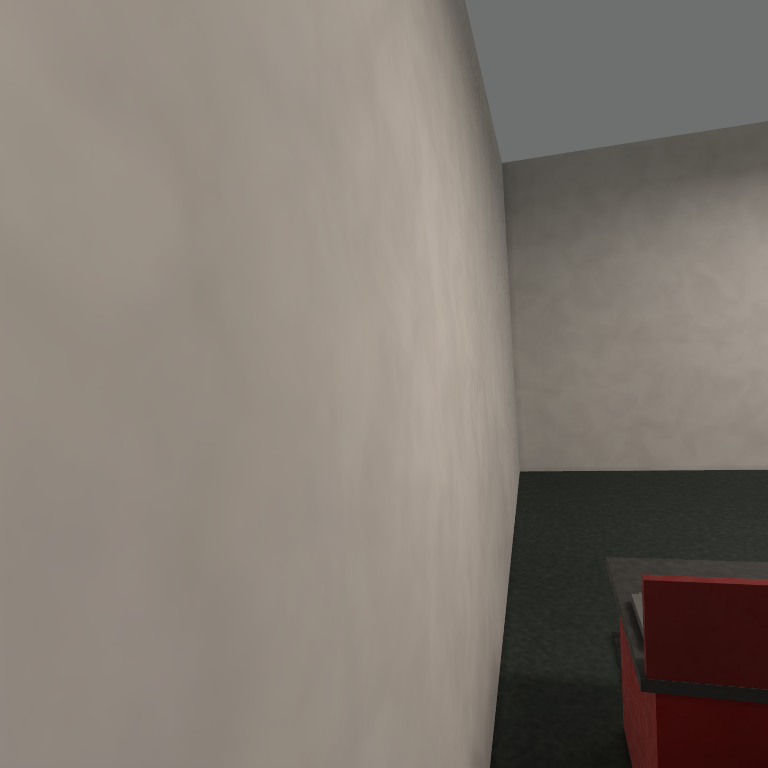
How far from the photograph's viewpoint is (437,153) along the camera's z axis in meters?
2.06

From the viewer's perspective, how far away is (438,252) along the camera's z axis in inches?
77.27

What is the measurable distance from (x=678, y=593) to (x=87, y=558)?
1.90 meters

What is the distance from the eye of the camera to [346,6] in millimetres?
1067

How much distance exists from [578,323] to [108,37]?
7.21m

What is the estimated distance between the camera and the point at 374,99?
1.23 metres

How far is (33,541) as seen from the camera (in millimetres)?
359

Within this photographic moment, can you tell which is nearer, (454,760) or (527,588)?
(454,760)

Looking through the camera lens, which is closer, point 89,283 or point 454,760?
point 89,283

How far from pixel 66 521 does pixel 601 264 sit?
24.202ft

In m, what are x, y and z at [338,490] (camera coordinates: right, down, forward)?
(-0.074, 0.174, 0.894)

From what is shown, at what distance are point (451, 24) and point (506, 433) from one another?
344.0 cm

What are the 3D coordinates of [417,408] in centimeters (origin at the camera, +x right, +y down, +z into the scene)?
(9.1, 6.7, 149.8)

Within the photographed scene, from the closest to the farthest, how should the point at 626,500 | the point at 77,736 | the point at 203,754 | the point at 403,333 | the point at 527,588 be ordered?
the point at 77,736
the point at 203,754
the point at 403,333
the point at 527,588
the point at 626,500

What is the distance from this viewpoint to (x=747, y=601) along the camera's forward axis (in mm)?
1733

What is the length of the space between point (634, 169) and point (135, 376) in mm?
7524

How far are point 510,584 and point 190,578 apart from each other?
432.0 centimetres

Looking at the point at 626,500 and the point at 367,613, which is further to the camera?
the point at 626,500

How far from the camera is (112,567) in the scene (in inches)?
16.66

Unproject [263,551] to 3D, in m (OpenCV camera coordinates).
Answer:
(-0.142, 0.198, 0.649)

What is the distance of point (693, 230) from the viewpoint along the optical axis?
662.4cm

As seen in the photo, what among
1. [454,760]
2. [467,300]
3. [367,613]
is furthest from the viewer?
[467,300]

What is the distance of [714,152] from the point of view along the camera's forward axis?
6466mm
